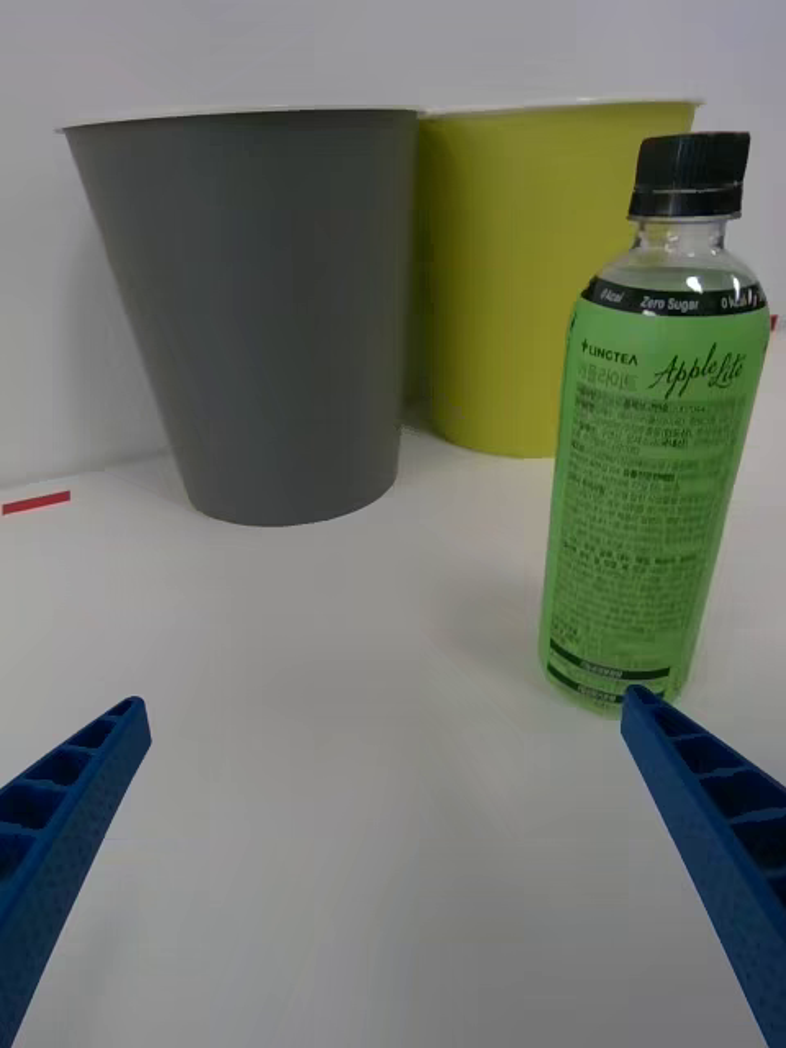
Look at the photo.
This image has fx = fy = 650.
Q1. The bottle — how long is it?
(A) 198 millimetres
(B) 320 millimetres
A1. A

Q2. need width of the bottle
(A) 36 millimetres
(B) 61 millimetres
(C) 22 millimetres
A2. B

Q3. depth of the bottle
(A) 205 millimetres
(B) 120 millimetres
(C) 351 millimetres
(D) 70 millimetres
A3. A

